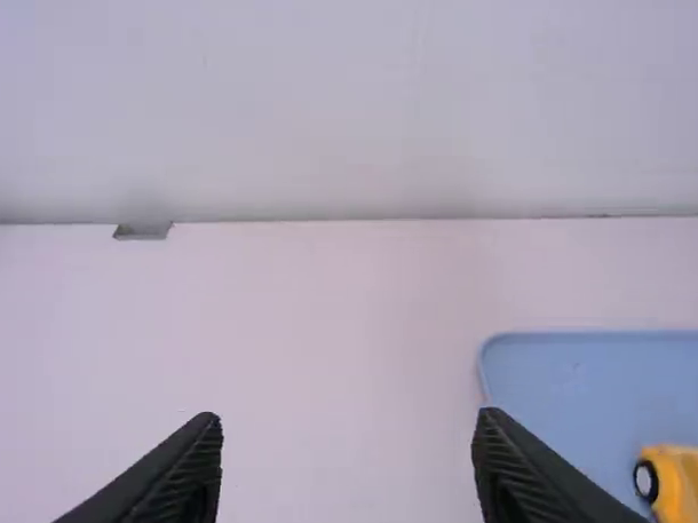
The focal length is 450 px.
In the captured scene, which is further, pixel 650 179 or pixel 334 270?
pixel 650 179

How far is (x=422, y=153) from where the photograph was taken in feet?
1.70

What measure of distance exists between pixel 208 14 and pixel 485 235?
377 millimetres

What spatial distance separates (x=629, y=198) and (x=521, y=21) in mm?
276

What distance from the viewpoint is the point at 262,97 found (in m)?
0.48

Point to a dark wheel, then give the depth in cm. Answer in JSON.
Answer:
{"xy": [645, 481], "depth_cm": 32.3}

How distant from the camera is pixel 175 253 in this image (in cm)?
51.7

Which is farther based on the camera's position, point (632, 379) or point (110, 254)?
point (110, 254)

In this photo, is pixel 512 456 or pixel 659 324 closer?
pixel 512 456

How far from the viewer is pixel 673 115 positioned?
48.9 cm

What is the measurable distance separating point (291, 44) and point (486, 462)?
0.45 m

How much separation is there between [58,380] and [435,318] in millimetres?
350

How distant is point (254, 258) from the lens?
0.51m

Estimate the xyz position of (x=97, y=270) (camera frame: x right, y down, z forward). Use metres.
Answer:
(-0.279, 0.010, 0.494)

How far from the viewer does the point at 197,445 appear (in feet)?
0.26

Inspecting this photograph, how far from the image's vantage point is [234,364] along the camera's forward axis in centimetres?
40.5

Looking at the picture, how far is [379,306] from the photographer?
18.00 inches

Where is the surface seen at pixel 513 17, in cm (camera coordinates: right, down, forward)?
(15.5, -23.0, 42.6)
